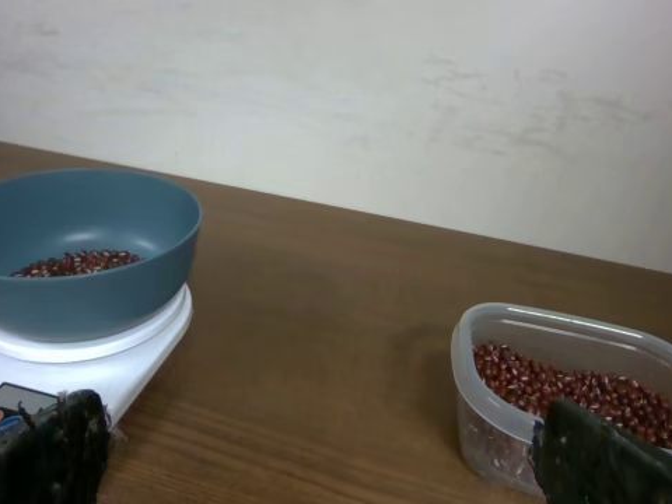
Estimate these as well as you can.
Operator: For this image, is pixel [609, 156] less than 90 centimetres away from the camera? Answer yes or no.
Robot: yes
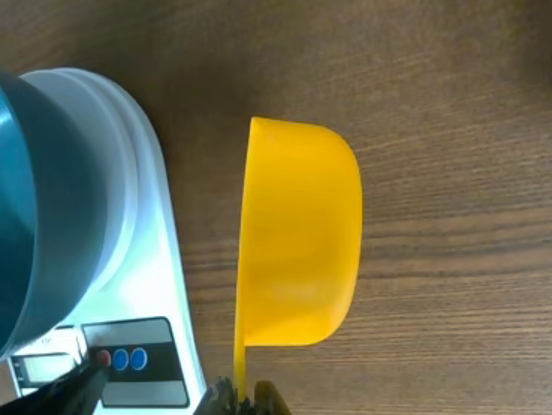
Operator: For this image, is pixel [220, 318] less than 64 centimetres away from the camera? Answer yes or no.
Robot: yes
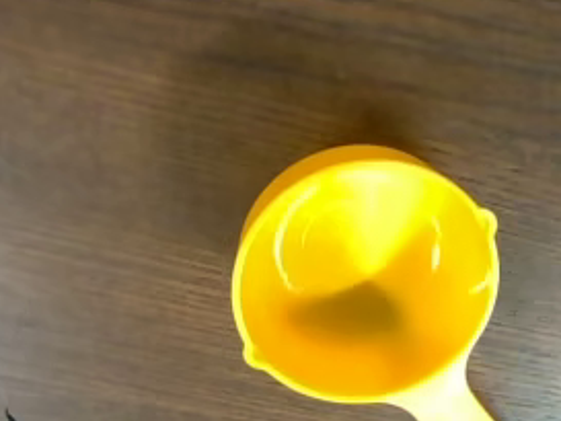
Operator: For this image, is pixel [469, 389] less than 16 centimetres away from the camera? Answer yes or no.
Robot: no
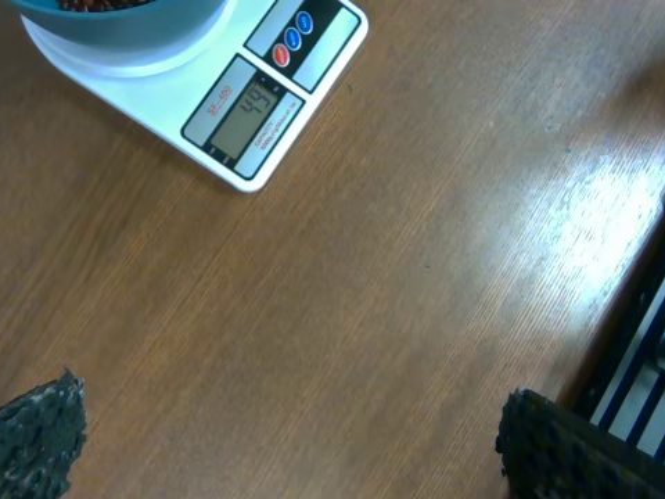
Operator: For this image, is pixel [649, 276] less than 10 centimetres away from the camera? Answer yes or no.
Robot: no
